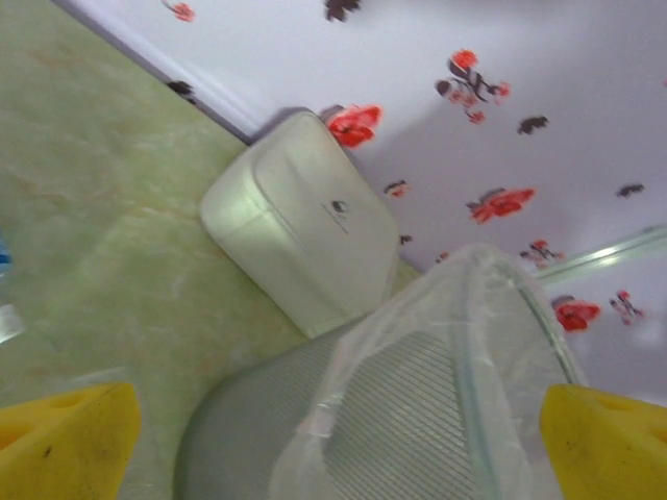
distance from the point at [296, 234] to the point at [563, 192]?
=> roughly 0.537 meters
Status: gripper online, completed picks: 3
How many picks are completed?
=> The status shows 3 completed picks.
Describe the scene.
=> A pale, rounded box-like object sits on a greenish marbled surface against a floral-patterned panel. In front of it is a grey mesh bin with a translucent plastic liner. Yellow gripper fingers show at the lower left and lower right.
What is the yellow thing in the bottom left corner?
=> It looks like one of the gripper's fingers.
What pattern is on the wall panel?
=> It has red flowers and dark leaf shapes on a pale background.
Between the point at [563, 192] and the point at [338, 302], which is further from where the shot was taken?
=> the point at [563, 192]
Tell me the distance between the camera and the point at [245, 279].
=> roughly 0.490 meters
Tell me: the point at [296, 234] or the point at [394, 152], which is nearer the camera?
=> the point at [296, 234]
